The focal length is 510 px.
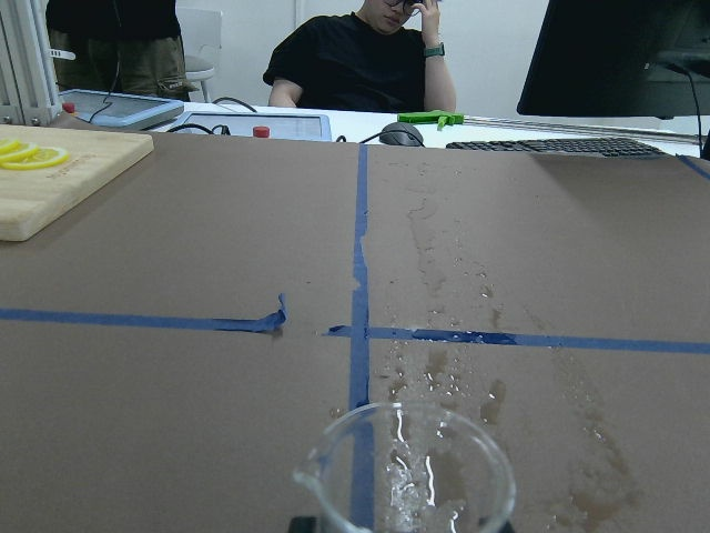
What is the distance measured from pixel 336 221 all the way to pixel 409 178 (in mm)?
142

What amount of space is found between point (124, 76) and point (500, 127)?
109.8cm

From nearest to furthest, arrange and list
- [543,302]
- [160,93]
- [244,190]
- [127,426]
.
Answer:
[127,426] → [543,302] → [244,190] → [160,93]

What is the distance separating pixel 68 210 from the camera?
16.08 inches

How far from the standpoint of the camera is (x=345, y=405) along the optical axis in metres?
0.240

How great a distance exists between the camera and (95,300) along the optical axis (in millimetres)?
305

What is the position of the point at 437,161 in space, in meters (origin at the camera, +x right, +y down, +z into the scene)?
(0.094, -0.119, 0.593)

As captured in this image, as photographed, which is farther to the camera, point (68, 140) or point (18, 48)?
point (18, 48)

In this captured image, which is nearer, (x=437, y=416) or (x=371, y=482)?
(x=371, y=482)

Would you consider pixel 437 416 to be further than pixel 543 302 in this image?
No

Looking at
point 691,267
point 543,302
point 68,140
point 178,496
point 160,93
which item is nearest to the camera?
point 178,496

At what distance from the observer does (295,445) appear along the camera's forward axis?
21.8 centimetres

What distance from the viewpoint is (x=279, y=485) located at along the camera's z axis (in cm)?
19.9

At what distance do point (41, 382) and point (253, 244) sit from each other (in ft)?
0.565

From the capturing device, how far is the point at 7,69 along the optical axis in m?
0.573

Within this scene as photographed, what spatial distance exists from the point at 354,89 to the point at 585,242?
1285 millimetres

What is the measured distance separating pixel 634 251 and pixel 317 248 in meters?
0.252

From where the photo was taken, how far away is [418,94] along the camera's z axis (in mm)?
1623

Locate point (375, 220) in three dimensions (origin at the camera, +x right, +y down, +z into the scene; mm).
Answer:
(16, -38, 434)

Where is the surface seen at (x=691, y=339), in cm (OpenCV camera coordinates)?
(20.0, 4.4, 30.4)

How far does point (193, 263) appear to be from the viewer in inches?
13.79

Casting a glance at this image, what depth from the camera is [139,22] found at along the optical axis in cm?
146.0

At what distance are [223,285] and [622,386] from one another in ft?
0.775
